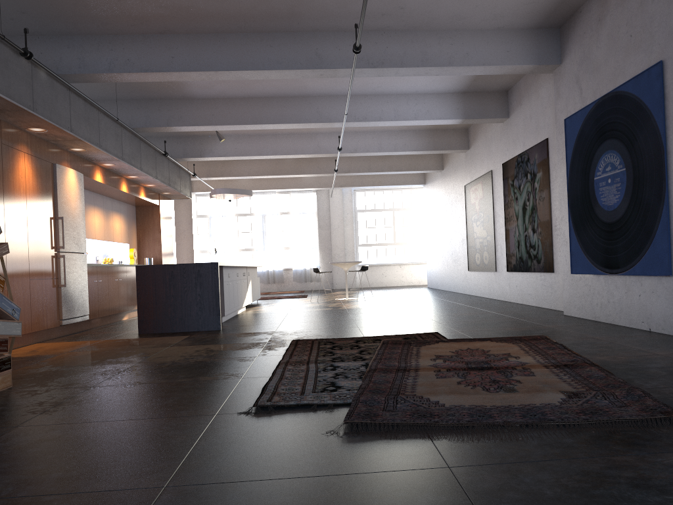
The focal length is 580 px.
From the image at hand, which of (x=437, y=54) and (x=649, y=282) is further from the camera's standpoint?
(x=437, y=54)

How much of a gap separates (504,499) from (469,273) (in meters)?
12.5

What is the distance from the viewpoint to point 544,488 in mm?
2051

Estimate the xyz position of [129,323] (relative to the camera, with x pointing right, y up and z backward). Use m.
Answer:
(-3.99, -1.01, -10.00)

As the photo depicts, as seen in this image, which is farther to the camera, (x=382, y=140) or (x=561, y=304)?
(x=382, y=140)

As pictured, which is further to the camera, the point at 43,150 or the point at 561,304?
the point at 561,304

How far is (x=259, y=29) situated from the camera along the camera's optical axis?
764 centimetres

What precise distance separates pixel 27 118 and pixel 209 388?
4701 mm

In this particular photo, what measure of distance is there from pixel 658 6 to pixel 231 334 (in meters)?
6.05

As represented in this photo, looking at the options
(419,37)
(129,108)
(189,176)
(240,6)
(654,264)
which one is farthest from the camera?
(189,176)

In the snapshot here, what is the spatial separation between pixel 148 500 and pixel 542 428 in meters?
1.77

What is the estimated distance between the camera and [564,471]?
2.20 m

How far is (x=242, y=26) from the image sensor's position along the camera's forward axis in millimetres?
7507

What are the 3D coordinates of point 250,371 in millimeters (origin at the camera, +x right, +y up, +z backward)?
(-896, -859, -4722)

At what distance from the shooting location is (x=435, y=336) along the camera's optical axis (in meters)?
6.33

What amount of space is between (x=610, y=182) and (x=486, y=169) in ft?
19.0

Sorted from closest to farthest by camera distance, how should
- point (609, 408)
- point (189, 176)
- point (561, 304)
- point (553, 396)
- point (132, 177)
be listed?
point (609, 408), point (553, 396), point (561, 304), point (132, 177), point (189, 176)

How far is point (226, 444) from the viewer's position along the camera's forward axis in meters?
2.73

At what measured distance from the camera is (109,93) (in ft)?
32.8

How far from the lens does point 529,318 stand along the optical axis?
313 inches

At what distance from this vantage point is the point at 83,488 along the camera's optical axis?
225 cm

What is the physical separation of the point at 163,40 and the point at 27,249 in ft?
10.5

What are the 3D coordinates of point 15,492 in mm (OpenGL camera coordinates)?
(-1324, -872, -2230)
